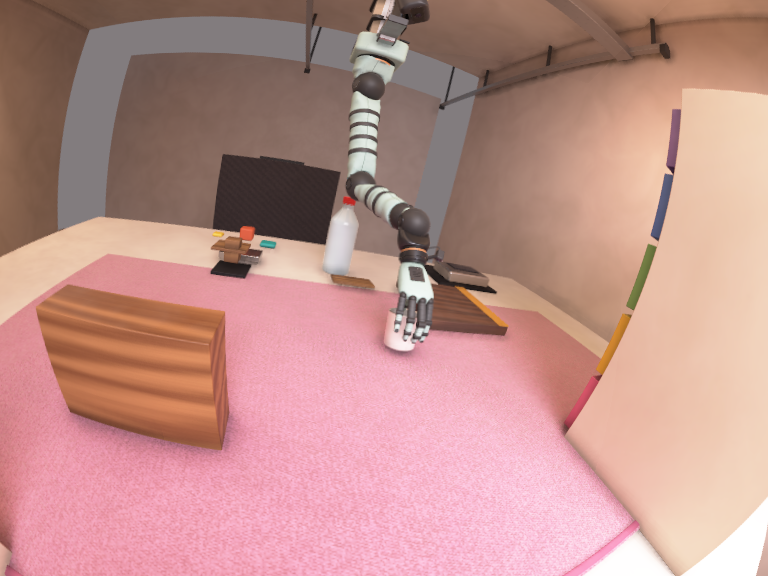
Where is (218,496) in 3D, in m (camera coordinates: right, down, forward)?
(-0.200, 0.252, 0.266)

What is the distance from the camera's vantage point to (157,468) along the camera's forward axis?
0.261 metres

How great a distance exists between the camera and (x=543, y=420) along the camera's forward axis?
0.551 meters

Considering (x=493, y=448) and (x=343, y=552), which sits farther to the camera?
(x=493, y=448)

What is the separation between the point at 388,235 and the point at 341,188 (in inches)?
39.38

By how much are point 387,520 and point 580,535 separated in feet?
0.993

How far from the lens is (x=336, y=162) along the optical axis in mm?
3915

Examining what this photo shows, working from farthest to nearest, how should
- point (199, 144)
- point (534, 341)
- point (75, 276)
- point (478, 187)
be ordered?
1. point (199, 144)
2. point (478, 187)
3. point (534, 341)
4. point (75, 276)

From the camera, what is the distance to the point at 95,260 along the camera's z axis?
0.708m

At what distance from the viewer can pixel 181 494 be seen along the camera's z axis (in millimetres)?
245

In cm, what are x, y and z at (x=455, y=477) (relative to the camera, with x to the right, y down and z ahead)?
(10.8, 28.6, 38.6)

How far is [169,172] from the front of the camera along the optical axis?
3325 mm

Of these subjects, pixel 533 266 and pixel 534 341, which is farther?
pixel 533 266

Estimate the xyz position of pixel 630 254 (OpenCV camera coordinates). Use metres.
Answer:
(1.255, -0.171, 1.176)

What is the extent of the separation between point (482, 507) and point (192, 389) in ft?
1.356

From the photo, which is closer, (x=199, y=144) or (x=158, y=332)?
(x=158, y=332)

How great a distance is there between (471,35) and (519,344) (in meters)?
2.522

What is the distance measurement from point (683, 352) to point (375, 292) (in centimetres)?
91.5

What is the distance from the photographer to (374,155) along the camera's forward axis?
907mm

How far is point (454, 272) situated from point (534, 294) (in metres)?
0.672

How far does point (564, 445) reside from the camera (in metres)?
0.478

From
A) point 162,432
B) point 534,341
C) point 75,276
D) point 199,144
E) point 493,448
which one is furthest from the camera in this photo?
point 199,144

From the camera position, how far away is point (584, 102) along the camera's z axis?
1419mm
